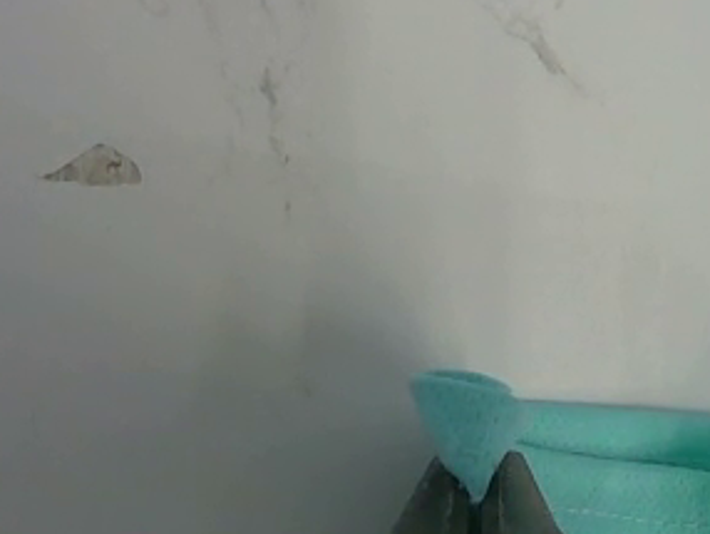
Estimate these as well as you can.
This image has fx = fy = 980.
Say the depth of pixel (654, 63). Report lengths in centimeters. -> roughly 17.6 centimeters
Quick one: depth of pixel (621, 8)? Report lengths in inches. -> roughly 6.8 inches
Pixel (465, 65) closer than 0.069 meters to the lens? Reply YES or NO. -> NO
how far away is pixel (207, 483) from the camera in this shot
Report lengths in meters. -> roughly 0.140 meters
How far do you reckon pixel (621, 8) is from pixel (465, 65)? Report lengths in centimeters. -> roughly 3.5 centimeters
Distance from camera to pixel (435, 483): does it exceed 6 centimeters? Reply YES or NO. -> YES
